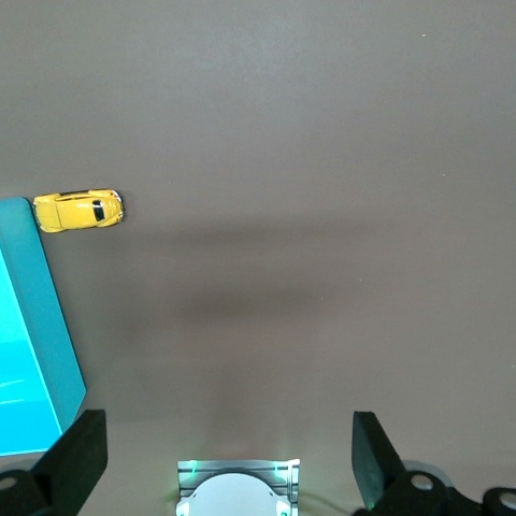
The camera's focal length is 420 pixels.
Relative to the jaws and in their own frame, the yellow beetle car at (x=94, y=209) is 19.2 centimeters left, 9.7 centimeters up and 35.5 centimeters forward.
